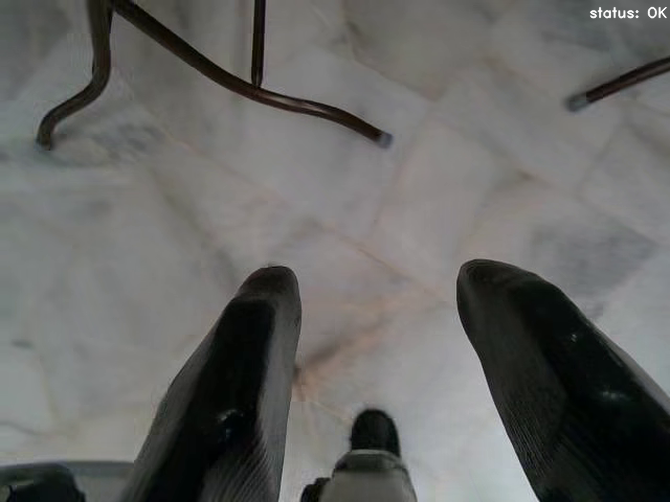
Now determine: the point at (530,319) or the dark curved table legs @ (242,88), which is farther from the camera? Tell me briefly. The dark curved table legs @ (242,88) are further.
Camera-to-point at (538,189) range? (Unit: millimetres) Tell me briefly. Close to 701 millimetres.
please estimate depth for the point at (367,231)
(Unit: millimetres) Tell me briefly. Estimated at 694 millimetres.
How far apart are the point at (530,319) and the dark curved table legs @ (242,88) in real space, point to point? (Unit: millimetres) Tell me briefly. Close to 630 millimetres.
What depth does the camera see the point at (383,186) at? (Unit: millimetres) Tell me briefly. Close to 715 millimetres.
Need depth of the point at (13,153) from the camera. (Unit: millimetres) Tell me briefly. Roughly 839 millimetres.
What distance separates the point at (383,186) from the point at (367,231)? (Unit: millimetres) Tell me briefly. Looks like 84 millimetres.
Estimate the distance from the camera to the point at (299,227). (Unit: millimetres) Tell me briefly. Its depth is about 708 millimetres.
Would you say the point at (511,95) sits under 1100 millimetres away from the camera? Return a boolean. True
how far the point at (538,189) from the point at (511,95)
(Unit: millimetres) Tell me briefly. About 215 millimetres apart.
